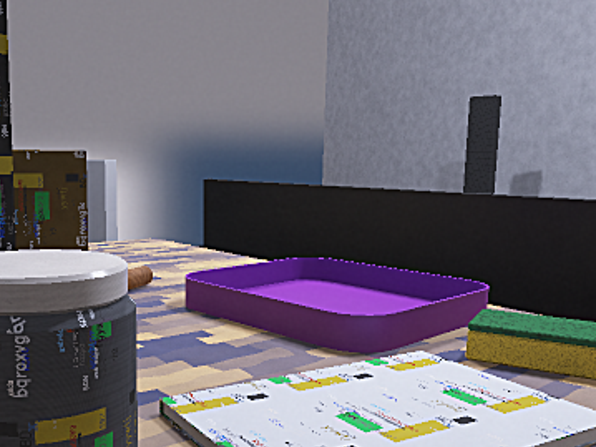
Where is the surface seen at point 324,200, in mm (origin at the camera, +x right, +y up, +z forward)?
(44, 40, 1163)

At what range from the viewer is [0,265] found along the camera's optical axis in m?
0.263

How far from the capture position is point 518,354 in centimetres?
55.3

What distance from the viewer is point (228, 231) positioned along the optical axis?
4.484ft

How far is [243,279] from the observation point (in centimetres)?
82.0

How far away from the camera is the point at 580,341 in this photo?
0.534 metres

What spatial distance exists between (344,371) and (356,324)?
3.47 inches

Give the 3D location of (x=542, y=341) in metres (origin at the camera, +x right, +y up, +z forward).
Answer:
(0.192, -0.094, 0.547)

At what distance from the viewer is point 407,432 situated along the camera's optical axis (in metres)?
0.385

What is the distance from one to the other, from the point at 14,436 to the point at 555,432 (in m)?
0.306

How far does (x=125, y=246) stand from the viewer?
3.915 ft

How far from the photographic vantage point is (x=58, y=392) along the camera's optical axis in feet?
0.789

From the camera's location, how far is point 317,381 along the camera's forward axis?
18.33 inches

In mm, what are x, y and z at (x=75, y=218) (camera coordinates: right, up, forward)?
(-163, 4, 464)
